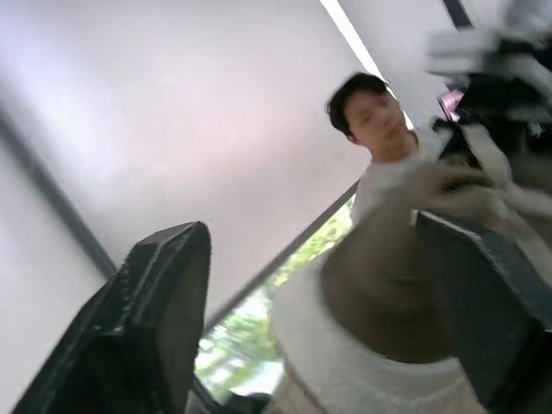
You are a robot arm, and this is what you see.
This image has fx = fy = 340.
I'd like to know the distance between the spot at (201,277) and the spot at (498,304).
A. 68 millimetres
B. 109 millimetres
A
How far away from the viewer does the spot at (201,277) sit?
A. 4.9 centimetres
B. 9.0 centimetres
B
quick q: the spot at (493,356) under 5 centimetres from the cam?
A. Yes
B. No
B
